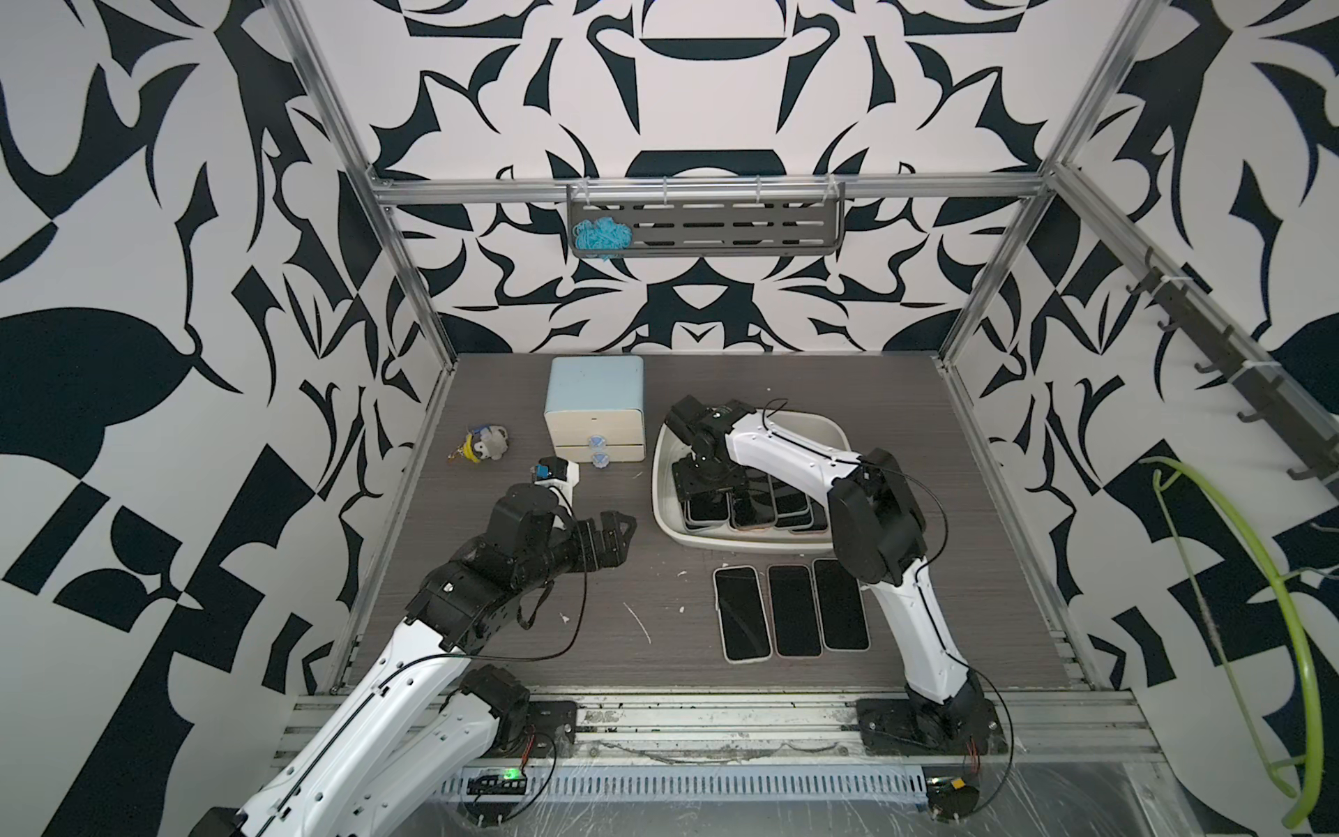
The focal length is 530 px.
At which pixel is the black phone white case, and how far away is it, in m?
(793, 601), 0.862 m
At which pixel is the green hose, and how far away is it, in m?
(1273, 766), 0.547 m
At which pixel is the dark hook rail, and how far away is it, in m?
(1267, 395), 0.554 m
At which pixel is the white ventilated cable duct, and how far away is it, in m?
(687, 781), 0.717 m
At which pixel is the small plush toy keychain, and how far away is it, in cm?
(487, 441), 101.4 cm
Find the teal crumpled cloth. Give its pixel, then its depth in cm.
(603, 234), 92.2 cm
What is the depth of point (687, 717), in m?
0.769
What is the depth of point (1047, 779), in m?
0.717
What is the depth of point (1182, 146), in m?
0.699
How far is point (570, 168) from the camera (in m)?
0.924
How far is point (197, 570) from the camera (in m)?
0.615
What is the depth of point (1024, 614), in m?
0.872
